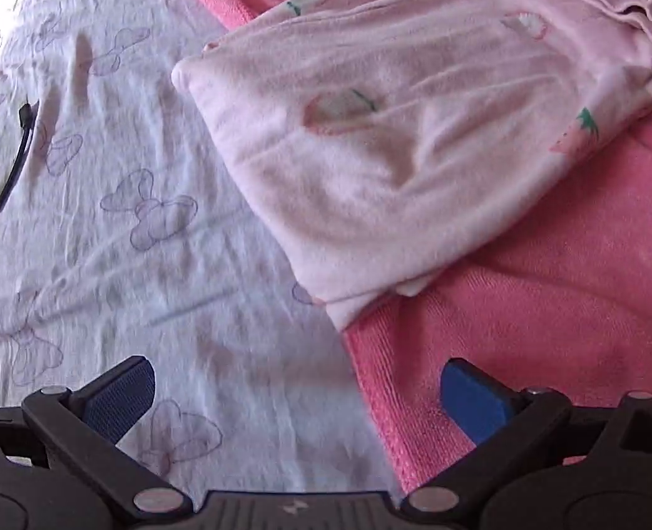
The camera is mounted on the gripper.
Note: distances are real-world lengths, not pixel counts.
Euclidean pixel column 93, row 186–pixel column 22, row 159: 68 mm
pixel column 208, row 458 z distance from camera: 156 mm
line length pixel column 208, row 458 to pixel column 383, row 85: 171 mm
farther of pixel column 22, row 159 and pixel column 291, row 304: Pixel column 22, row 159
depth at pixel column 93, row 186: 224 mm
